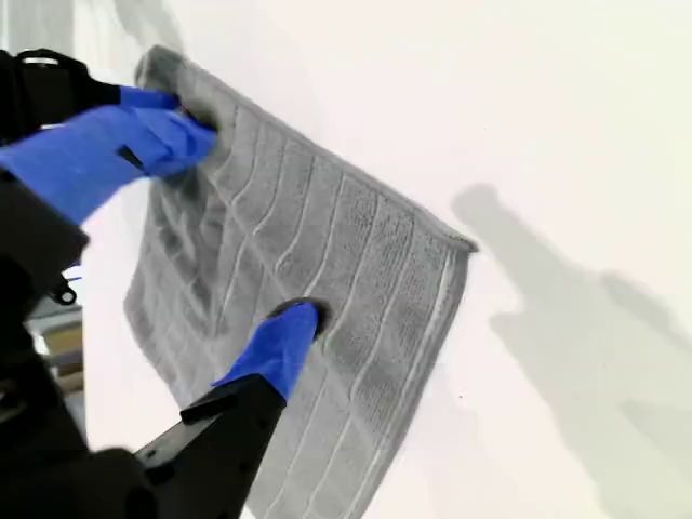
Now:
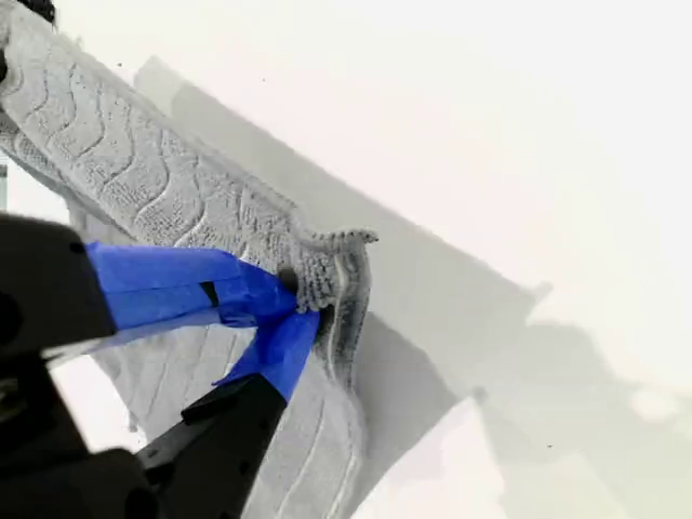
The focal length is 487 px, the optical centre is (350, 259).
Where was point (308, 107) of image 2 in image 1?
out of view
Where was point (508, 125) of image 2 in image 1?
out of view
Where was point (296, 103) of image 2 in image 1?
out of view
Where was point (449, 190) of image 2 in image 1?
out of view
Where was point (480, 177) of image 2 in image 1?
out of view
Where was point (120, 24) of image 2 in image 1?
out of view
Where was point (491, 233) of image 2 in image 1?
out of view
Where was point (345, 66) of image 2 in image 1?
out of view
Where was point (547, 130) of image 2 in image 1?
out of view
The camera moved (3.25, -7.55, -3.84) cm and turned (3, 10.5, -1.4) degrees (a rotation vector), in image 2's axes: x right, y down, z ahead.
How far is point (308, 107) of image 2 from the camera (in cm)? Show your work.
In image 1: out of view, so can't triangulate
Depth by eye: about 21.0 cm
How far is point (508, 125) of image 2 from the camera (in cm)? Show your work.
In image 1: out of view, so can't triangulate
Depth by eye: about 16.0 cm
